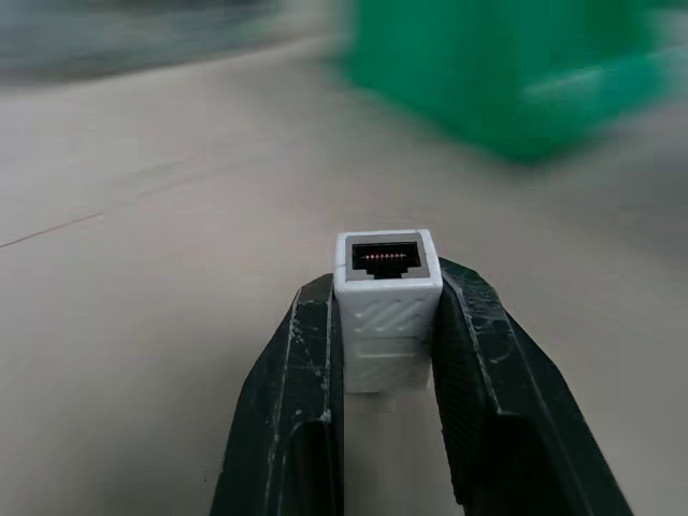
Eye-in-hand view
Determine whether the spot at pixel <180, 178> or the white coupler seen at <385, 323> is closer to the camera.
the white coupler seen at <385, 323>

